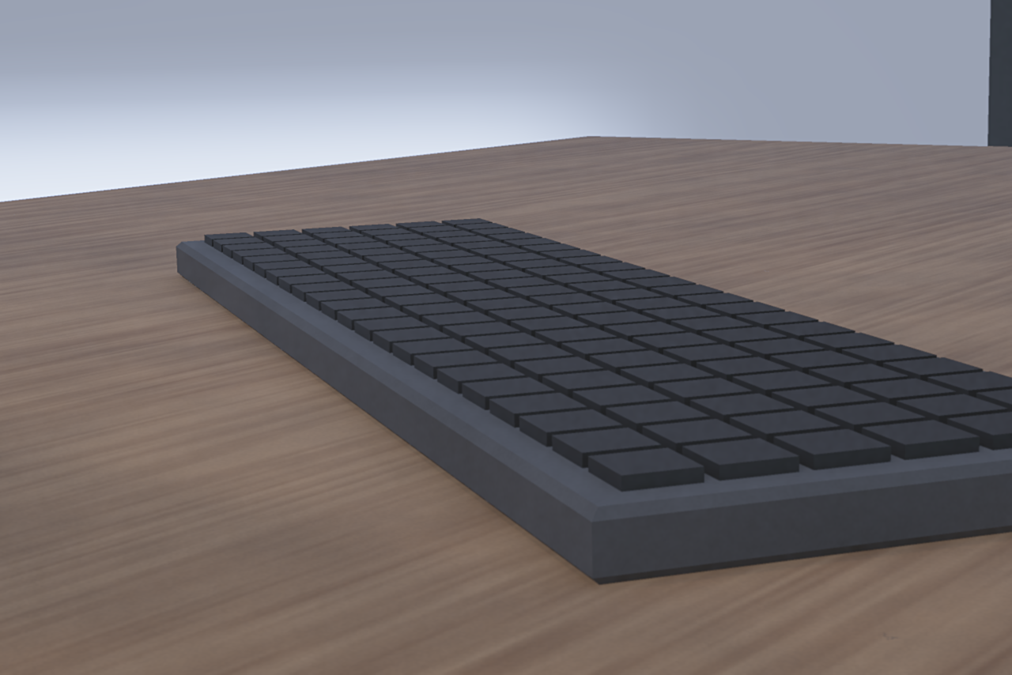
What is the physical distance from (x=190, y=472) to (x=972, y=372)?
175 mm

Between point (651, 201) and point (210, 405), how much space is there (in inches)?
20.38

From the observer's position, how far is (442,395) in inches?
16.48

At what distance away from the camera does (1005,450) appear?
355 millimetres

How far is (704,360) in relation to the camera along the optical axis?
1.439ft

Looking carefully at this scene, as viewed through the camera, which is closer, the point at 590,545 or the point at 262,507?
the point at 590,545

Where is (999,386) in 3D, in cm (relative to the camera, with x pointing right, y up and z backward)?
(10.5, -1.1, -39.9)

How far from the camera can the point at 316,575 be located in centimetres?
33.4

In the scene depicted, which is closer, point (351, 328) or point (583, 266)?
point (351, 328)

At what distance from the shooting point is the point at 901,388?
40.0cm

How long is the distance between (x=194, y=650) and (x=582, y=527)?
0.070 meters

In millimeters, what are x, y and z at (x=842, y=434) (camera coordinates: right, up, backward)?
(64, -18, -358)

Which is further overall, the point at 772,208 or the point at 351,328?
the point at 772,208

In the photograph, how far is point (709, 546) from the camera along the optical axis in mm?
328

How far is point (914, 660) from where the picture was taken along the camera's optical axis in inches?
11.15

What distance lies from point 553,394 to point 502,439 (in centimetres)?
3.1

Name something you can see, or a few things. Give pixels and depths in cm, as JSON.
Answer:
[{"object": "keyboard", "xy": [626, 396], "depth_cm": 39.8}]

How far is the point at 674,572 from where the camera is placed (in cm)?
32.8
